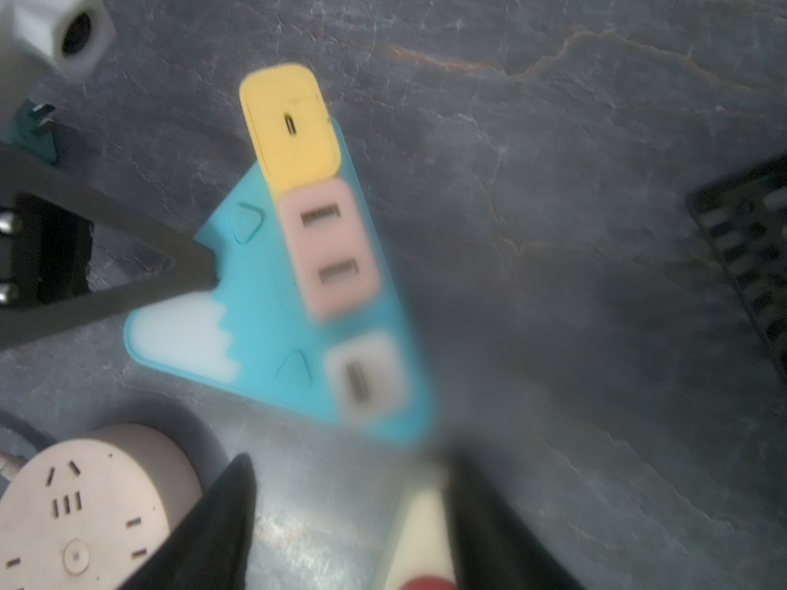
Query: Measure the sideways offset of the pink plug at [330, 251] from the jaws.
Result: left by 5 millimetres
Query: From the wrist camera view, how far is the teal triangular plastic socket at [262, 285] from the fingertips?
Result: 77 millimetres
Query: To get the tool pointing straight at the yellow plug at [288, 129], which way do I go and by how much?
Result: left by 20 millimetres; up by 83 millimetres
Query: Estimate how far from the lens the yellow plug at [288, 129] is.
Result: 112 millimetres
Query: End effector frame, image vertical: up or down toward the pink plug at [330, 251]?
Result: up
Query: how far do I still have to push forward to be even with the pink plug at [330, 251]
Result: 32 millimetres
